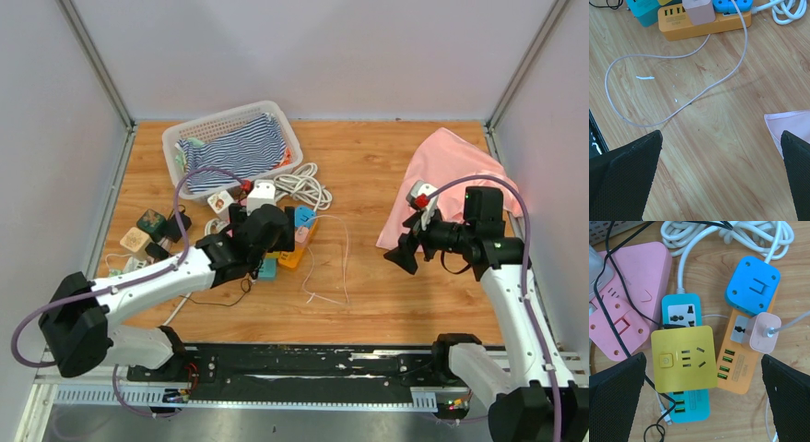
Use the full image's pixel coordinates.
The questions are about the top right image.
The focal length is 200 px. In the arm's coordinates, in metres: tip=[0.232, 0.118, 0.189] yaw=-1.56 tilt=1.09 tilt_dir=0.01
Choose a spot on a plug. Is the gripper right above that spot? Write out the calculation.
Plug: at (697, 9)
Going straight down, the gripper lands at: (725, 145)
Error right in the image ~ -0.041 m
Error up in the image ~ 0.195 m
Image right, in the arm's axes = (cos(yaw), sin(yaw)) = (cos(-1.56), sin(-1.56)) = (0.011, -1.000)
Image up, in the arm's axes = (-sin(yaw), cos(yaw)) = (1.000, 0.011)
Move = error right * image right + error up * image up = -0.041 * (0.011, -1.000) + 0.195 * (1.000, 0.011) = (0.195, 0.043) m
New position = tip + move = (0.232, 0.118) + (0.195, 0.043) = (0.427, 0.161) m
Length of the move = sqrt(0.195**2 + 0.043**2) = 0.200 m
Lined up (within 0.02 m)? 0.200 >= 0.02, so no
